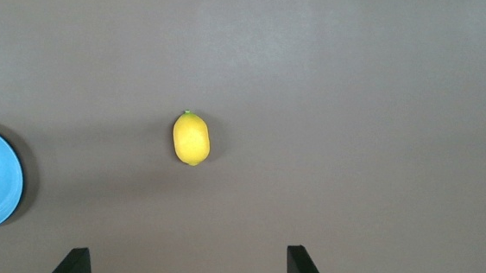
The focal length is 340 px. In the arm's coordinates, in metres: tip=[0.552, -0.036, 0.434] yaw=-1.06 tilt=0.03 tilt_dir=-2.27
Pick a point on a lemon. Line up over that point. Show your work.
Lemon: pixel (191, 138)
Going straight down, the gripper lands at: (200, 134)
Offset right in the image ≈ -0.015 m
Offset up in the image ≈ -0.006 m
Image right, in the arm's axes = (cos(yaw), sin(yaw)) = (cos(-1.06), sin(-1.06)) = (0.489, -0.872)
Image up, in the arm's axes = (-sin(yaw), cos(yaw)) = (0.872, 0.489)
Move = offset right × image right + offset up × image up = -0.015 × (0.489, -0.872) + (-0.006) × (0.872, 0.489) = (-0.013, 0.010) m
New position = tip + move = (0.552, -0.036) + (-0.013, 0.010) = (0.539, -0.026) m
Length of the move = √((-0.013)² + 0.010²) = 0.016 m
Lined up before moving (within 0.02 m)? 0.016 < 0.02, so yes
